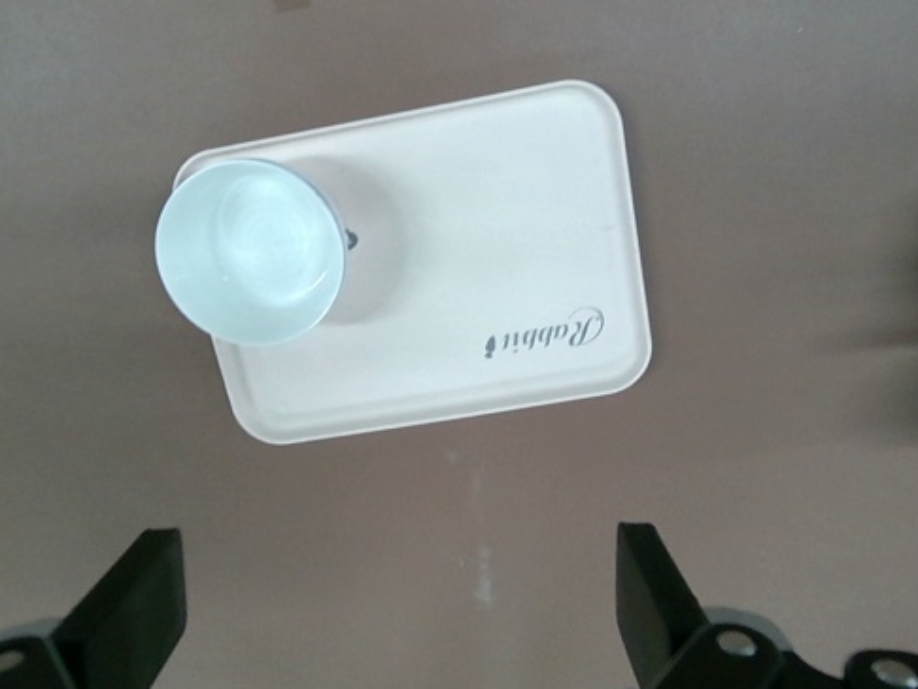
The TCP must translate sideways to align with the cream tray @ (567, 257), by 91 mm to the right.
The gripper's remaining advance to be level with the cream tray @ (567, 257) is 347 mm.
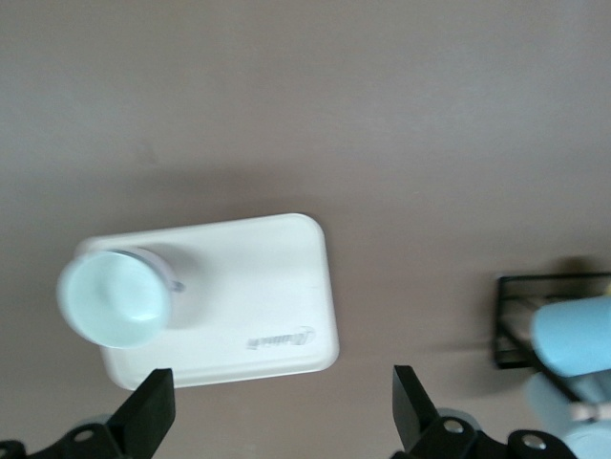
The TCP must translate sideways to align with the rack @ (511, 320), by 283 mm to the right.
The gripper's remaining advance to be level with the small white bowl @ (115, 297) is 302 mm.
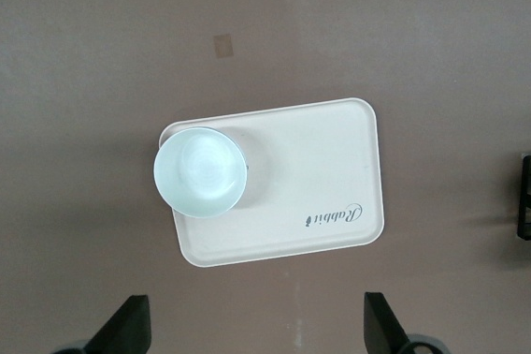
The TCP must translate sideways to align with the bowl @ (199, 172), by 105 mm to the left.
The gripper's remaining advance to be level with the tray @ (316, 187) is 372 mm.
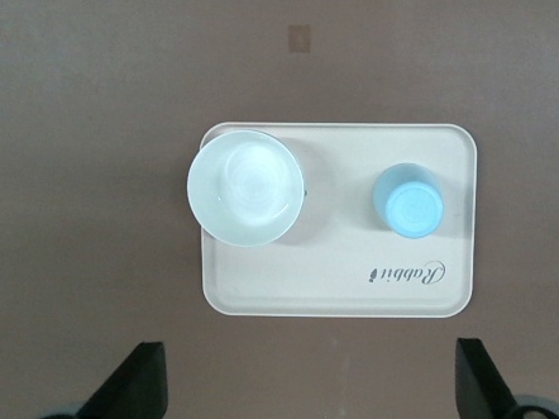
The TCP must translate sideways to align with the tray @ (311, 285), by 28 mm to the left.
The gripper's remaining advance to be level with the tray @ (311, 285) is 392 mm.
